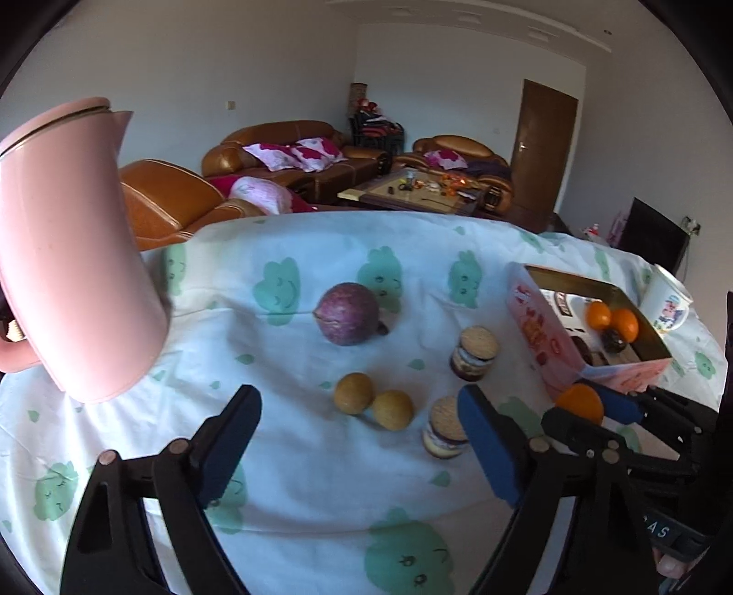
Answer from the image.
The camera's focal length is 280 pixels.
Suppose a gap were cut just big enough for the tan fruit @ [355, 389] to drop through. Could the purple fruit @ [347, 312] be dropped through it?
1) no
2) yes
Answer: 1)
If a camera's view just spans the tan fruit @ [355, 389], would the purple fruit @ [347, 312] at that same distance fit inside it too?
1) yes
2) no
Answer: 2)
